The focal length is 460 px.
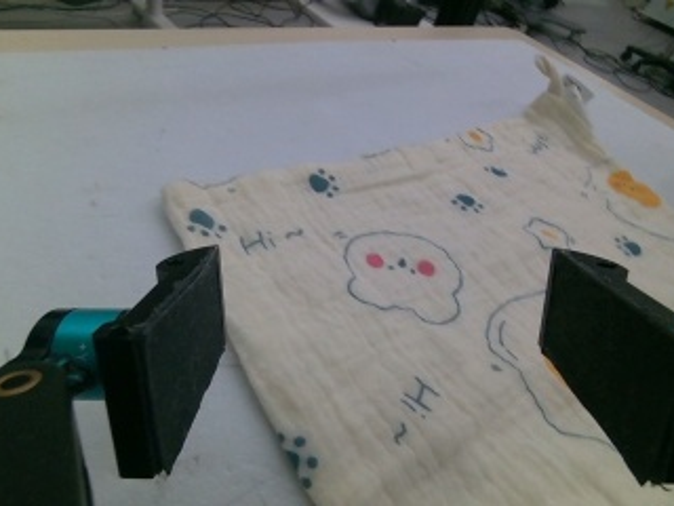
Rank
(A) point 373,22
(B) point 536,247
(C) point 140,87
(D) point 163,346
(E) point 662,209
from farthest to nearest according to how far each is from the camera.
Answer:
1. (A) point 373,22
2. (E) point 662,209
3. (C) point 140,87
4. (B) point 536,247
5. (D) point 163,346

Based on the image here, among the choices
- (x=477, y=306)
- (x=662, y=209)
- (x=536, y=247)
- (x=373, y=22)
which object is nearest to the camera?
(x=477, y=306)

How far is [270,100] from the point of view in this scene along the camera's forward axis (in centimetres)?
27.9

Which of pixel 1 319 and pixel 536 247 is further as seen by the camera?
pixel 536 247

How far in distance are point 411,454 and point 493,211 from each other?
150 mm

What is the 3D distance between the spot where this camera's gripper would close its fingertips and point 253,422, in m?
0.062

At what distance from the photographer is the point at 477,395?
164 mm

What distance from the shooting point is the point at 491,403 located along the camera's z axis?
0.534ft

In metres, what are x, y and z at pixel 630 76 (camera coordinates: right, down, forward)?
(1.857, -1.112, 2.854)

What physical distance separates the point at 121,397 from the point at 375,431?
9.9 centimetres

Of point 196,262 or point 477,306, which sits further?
point 477,306

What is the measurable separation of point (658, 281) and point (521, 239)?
3.06 inches

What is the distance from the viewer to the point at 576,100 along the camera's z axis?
0.337 meters

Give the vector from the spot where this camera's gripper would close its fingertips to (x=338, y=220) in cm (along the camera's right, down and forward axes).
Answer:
(-1.0, -2.3, 10.1)

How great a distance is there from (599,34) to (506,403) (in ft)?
13.788

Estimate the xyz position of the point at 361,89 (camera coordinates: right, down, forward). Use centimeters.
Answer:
(1.7, -11.3, 31.7)

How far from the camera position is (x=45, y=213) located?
17.7cm

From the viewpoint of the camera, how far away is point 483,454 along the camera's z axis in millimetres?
149

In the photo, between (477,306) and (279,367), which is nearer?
(279,367)

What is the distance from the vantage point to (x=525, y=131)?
33.2 cm

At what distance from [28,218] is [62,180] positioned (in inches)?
0.99

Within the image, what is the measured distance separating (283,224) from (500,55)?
0.352 metres

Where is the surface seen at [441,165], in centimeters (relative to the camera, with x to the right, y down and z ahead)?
(6.2, -5.2, 27.1)

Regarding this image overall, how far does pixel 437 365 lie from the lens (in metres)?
0.169

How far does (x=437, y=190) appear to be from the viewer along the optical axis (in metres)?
0.251

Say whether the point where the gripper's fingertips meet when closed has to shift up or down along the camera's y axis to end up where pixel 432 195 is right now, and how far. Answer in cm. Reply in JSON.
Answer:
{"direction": "up", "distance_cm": 3.9}

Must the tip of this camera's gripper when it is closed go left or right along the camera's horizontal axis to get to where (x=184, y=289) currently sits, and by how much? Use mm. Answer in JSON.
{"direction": "left", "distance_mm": 37}
